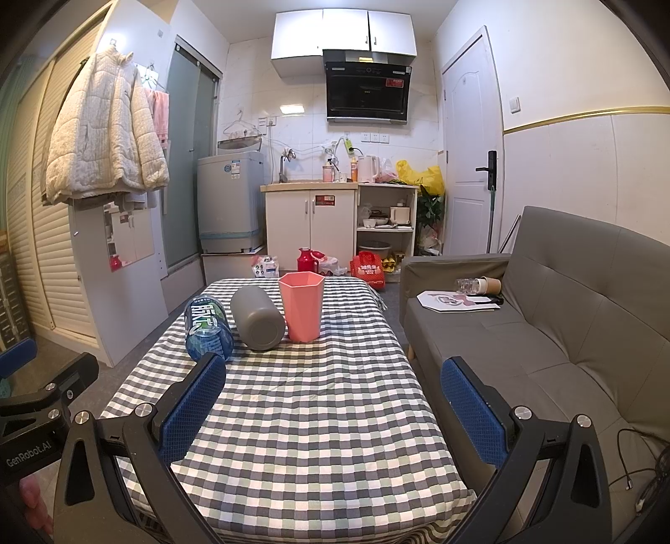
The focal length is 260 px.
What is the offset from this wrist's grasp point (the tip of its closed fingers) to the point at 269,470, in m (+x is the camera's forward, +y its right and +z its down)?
(0.052, -0.059, 0.133)

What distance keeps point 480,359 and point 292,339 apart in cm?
56.1

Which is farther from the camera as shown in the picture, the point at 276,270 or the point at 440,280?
the point at 276,270

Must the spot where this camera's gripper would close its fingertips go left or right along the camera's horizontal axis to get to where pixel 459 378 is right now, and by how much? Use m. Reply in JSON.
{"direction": "right", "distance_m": 0.047}

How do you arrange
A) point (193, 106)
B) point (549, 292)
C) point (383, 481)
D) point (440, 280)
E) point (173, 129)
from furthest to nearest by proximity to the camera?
point (193, 106)
point (173, 129)
point (440, 280)
point (549, 292)
point (383, 481)

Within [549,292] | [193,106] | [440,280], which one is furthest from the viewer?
[193,106]

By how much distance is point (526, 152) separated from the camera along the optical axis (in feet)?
3.008

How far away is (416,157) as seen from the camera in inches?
84.27

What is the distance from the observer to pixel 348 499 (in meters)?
0.155

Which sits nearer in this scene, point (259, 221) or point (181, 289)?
point (181, 289)

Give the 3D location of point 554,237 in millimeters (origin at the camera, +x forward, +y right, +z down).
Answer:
(735, 866, -173)

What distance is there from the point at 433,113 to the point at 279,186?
5.360ft

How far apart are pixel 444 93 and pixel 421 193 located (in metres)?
1.057

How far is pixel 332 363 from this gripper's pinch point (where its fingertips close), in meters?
0.220

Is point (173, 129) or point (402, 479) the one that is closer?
point (402, 479)

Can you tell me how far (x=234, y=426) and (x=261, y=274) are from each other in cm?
178.8

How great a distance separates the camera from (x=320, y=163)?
7.169ft

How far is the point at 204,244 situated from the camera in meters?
1.960

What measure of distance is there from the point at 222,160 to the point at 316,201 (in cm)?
82.3

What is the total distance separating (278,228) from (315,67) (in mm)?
1537

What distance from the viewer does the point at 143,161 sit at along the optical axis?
860 mm

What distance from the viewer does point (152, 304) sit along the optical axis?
1.317 m

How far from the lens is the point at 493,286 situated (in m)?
1.028

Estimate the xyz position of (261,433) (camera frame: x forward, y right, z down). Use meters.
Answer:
(0.222, -0.075, 0.154)

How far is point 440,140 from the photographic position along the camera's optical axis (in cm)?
203.4

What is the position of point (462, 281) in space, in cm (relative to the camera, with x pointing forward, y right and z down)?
(107.9, 58.3, 0.2)

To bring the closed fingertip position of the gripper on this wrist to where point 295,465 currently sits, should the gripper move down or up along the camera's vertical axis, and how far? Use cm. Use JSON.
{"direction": "down", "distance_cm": 13.0}
